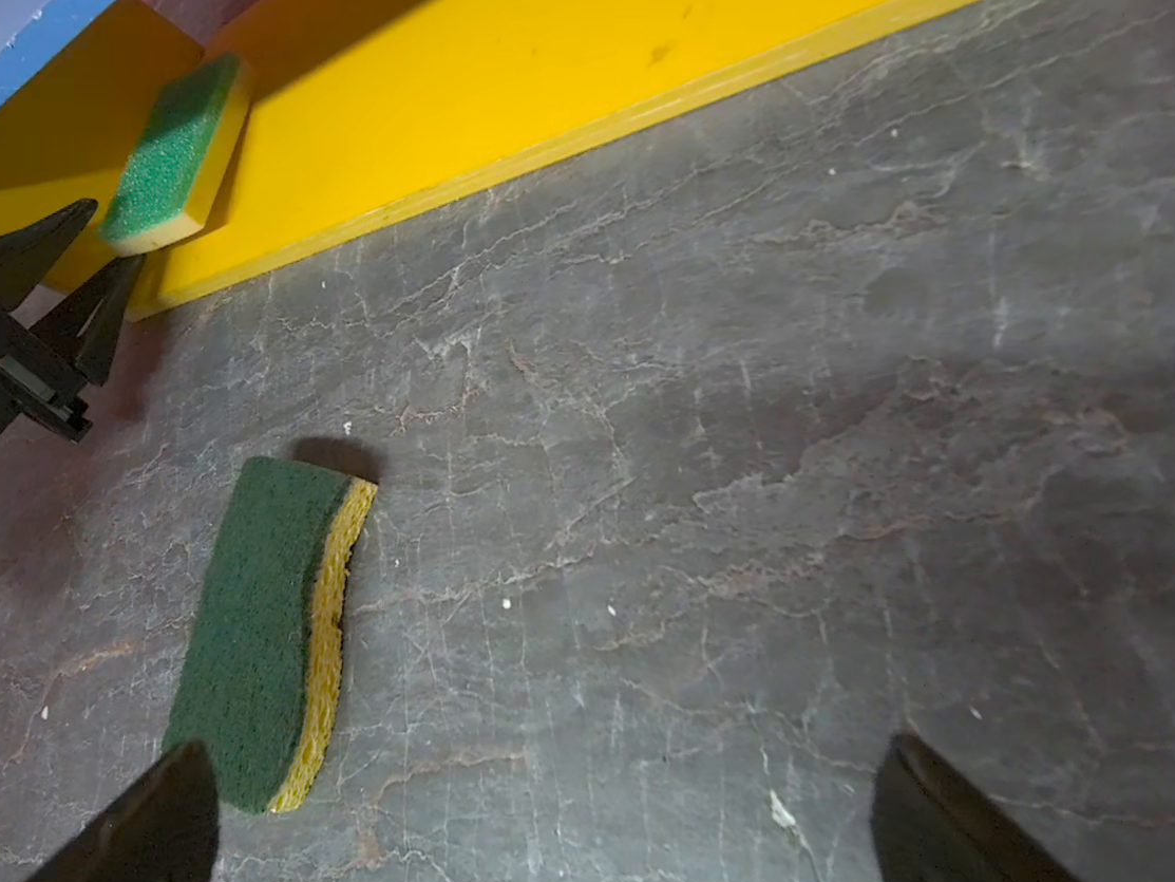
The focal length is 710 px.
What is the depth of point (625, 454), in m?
0.220
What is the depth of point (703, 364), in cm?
21.4
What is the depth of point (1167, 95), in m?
0.166
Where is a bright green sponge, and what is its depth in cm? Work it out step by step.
Pixel: (175, 152)
Opposite edges: (137, 255), (231, 54)
Size in the image = sqrt((231 - 137)^2 + (255 - 54)^2) = 222 px
Real size ≈ 12.4 cm
Depth = focal length * real size / size in the image = 710 * 12.4 / 222 = 39.7 cm
